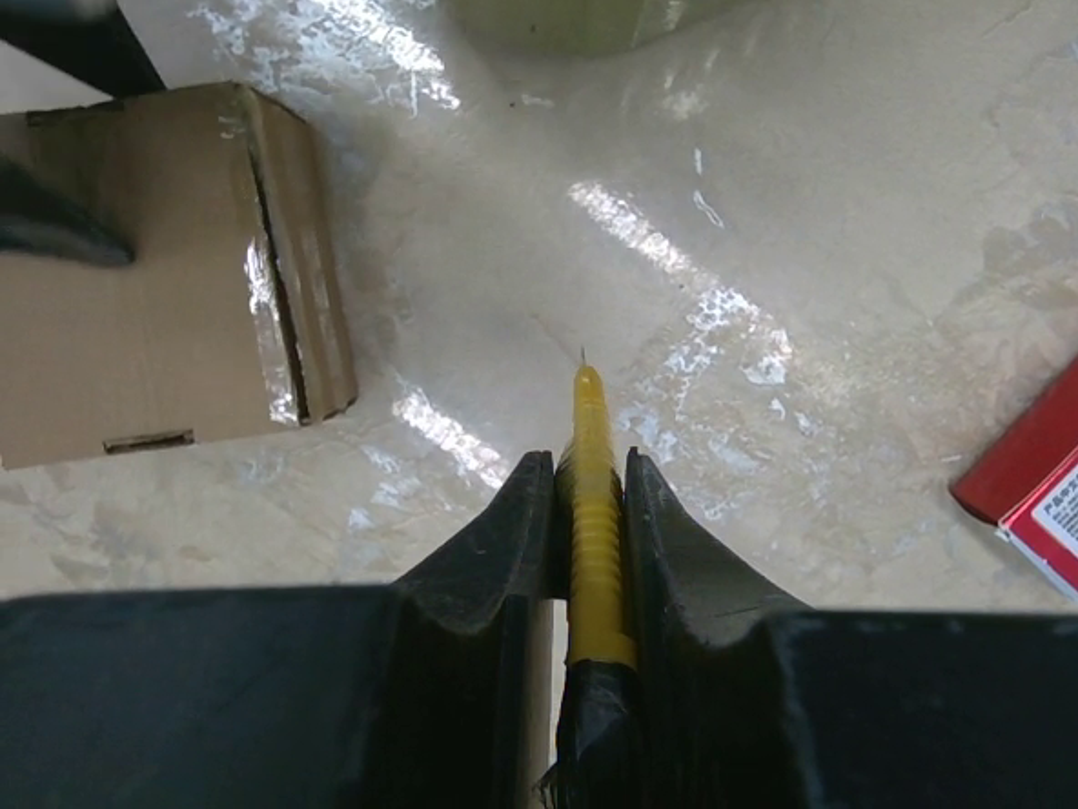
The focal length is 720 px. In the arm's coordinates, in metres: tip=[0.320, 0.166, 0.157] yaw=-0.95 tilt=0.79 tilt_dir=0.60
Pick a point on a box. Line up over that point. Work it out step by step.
Box: at (212, 339)
Going straight down, the gripper lands at: (590, 468)
Offset right in the image ≈ -0.120 m
Offset up in the image ≈ 0.024 m
Image right, in the arm's axes = (cos(yaw), sin(yaw)) = (cos(-0.95), sin(-0.95)) = (0.582, -0.813)
Image up, in the arm's axes = (-sin(yaw), cos(yaw)) = (0.813, 0.582)
Move = offset right · image right + offset up · image up = -0.120 · (0.582, -0.813) + 0.024 · (0.813, 0.582) = (-0.050, 0.112) m
New position = tip + move = (0.320, 0.166) + (-0.050, 0.112) = (0.270, 0.278) m
Length of the move = √((-0.050)² + 0.112²) = 0.123 m
Lined up already (within 0.02 m)? 0.123 ≥ 0.02, so no
